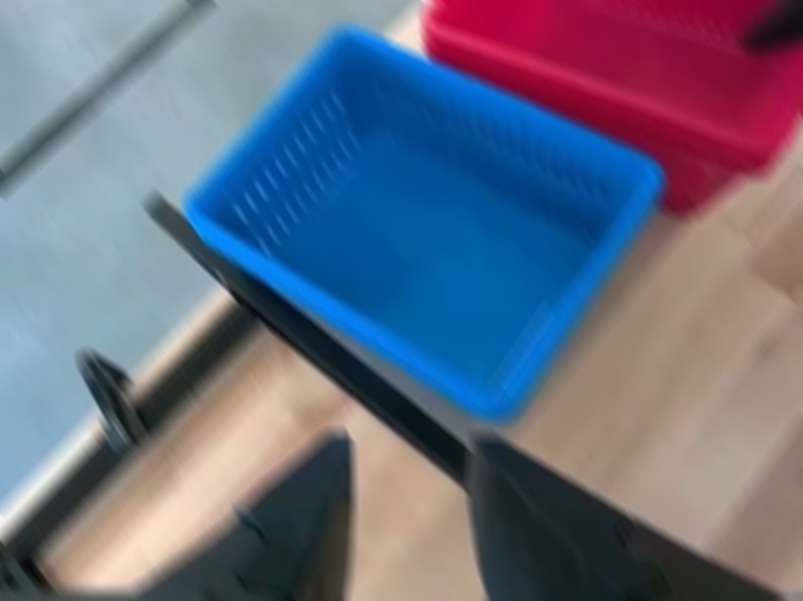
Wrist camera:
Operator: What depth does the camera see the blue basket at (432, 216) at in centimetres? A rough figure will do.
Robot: Approximately 46 cm.
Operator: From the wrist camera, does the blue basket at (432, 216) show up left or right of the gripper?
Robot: Right.
